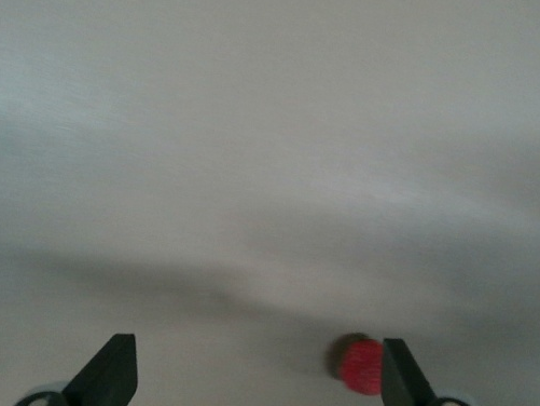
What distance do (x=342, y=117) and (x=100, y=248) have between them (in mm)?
155

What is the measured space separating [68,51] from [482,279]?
0.276 m

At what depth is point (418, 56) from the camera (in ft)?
0.799

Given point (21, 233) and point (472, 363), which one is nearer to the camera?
point (21, 233)

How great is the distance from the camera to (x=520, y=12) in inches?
9.74

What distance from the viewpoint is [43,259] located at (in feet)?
0.762

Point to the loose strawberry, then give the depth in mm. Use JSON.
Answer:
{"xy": [363, 366], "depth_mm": 235}

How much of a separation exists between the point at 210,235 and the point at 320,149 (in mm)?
80

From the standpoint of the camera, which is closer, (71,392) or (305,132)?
(71,392)

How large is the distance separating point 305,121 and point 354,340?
0.134 meters

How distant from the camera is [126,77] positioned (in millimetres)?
230

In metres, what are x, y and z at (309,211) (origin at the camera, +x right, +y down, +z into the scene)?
(0.023, 0.005, 0.244)

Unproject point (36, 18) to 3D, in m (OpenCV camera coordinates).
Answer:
(-0.124, -0.097, 0.224)

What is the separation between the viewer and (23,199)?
0.229 metres

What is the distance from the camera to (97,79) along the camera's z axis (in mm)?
229

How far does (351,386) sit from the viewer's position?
237 mm

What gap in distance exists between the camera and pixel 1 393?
0.770 ft
